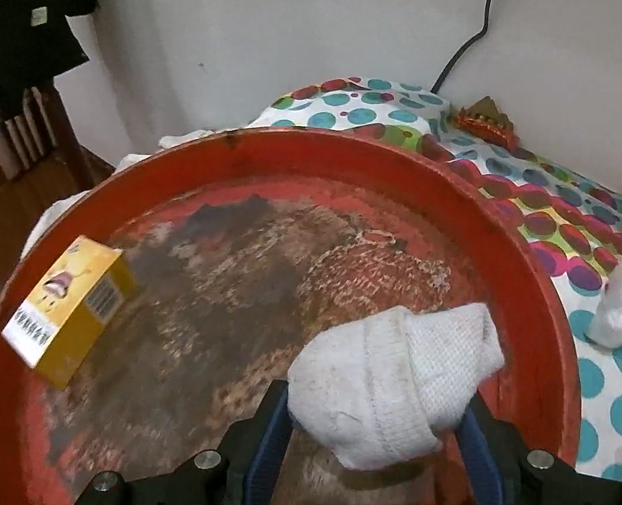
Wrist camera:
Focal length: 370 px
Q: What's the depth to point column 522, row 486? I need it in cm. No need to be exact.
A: About 6 centimeters
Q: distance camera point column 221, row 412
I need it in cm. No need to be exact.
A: About 16 centimeters
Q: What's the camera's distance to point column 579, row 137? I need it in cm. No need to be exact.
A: About 26 centimeters
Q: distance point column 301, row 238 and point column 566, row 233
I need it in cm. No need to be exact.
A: About 19 centimeters
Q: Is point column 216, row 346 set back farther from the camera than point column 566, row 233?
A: Nope
